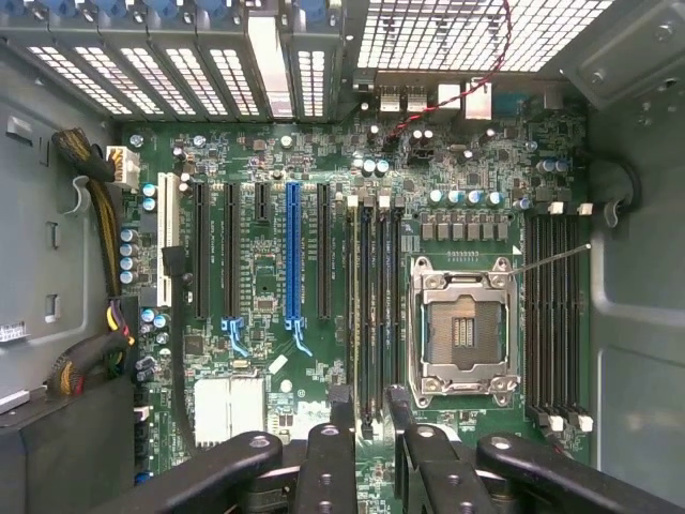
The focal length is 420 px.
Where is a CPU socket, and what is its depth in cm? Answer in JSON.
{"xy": [462, 313], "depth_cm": 28.7}
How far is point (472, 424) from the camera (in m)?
0.290
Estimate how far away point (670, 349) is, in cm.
23.1
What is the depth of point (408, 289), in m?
0.288
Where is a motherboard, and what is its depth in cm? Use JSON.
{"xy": [355, 248], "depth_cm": 28.5}
